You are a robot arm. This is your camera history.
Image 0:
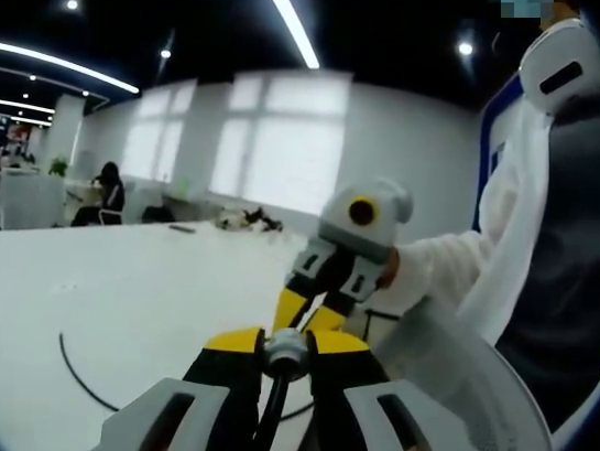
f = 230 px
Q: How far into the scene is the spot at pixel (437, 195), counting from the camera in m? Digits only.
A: 2.24
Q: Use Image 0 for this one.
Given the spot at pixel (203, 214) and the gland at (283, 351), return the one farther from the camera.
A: spot at pixel (203, 214)
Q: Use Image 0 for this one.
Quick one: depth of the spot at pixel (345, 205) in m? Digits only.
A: 0.22
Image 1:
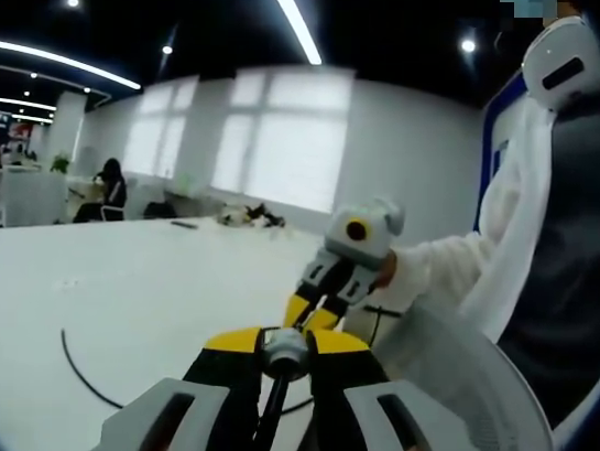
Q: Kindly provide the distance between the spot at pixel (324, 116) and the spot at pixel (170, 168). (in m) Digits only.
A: 2.30
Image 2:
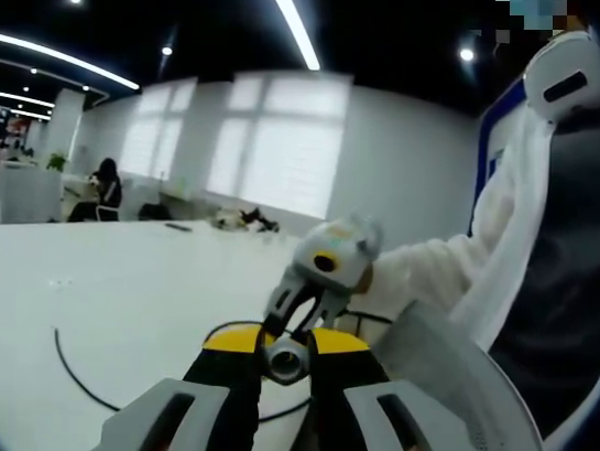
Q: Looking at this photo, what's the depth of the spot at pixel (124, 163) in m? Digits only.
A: 3.17
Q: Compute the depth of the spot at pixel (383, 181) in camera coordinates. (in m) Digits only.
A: 2.39
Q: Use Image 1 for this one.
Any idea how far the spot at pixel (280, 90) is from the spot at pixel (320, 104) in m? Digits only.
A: 0.56
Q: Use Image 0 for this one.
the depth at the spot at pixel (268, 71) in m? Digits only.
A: 2.61
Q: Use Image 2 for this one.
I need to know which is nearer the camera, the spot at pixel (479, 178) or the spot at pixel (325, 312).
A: spot at pixel (325, 312)
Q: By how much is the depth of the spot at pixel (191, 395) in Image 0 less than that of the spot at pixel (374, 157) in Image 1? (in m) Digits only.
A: 2.33
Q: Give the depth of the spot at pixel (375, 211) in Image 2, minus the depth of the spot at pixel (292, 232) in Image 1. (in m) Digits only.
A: 0.40
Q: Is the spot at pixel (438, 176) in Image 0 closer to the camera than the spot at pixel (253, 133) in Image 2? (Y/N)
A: Y.
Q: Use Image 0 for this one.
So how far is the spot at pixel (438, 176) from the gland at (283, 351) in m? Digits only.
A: 2.71
